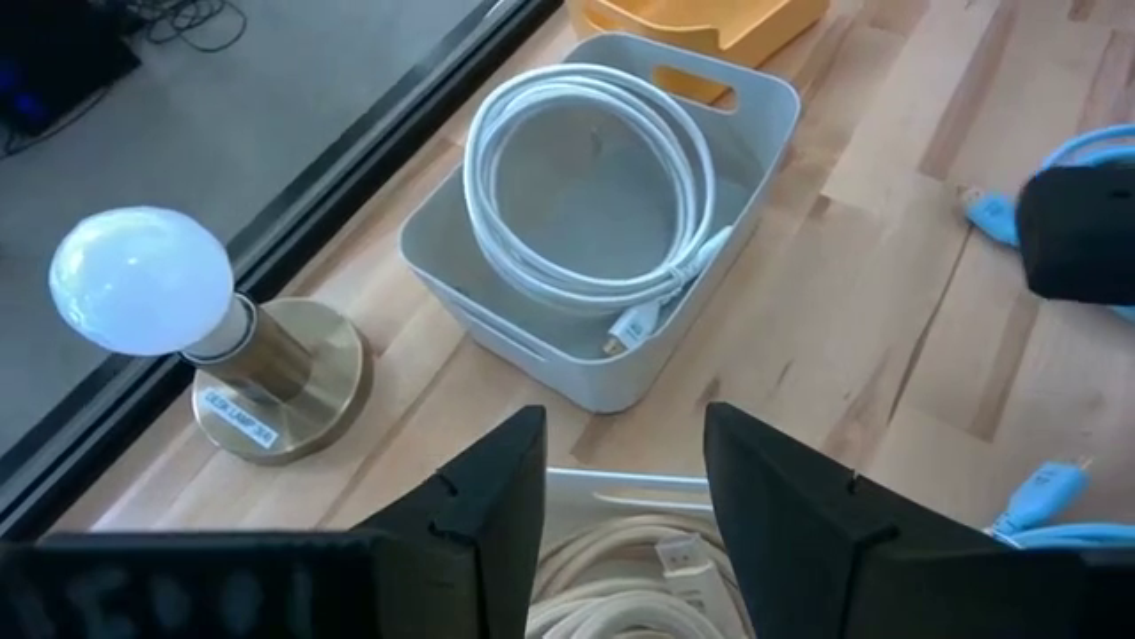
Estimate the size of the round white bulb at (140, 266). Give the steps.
Real size ≈ 5.7 cm
Endpoints: (140, 206), (140, 355)
Size in the image = 355 - 206 = 149 px
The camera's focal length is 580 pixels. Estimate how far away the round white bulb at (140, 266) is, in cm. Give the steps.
Depth = focal length * real size / size in the image = 580 * 5.7 / 149 = 22.2 cm
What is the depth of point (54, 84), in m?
2.01
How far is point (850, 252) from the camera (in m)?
0.34
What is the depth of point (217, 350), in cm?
25.9
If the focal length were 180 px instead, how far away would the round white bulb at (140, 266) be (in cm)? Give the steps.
Depth = focal length * real size / size in the image = 180 * 5.7 / 149 = 6.9 cm
